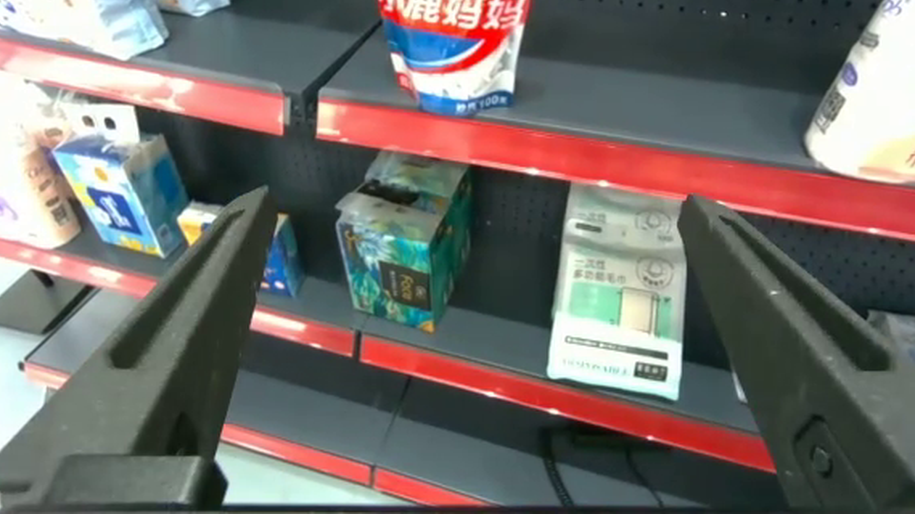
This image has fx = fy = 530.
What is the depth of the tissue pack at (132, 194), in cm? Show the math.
True size ≈ 19.7 cm
Edge pixels: (104, 136), (163, 256)
Apparent size = √((163 − 104)² + (256 − 136)²) = 134 px
Depth = focal length × true size ÷ apparent size = 530 × 19.7 ÷ 134 = 77.9 cm
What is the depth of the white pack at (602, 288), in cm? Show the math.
True size ≈ 17.0 cm
Edge pixels: (556, 282), (684, 300)
Apparent size = √((684 − 556)² + (300 − 282)²) = 129 px
Depth = focal length × true size ÷ apparent size = 530 × 17.0 ÷ 129 = 69.8 cm
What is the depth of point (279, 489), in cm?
99.7
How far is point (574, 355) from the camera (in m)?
0.695
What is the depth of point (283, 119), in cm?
50.8
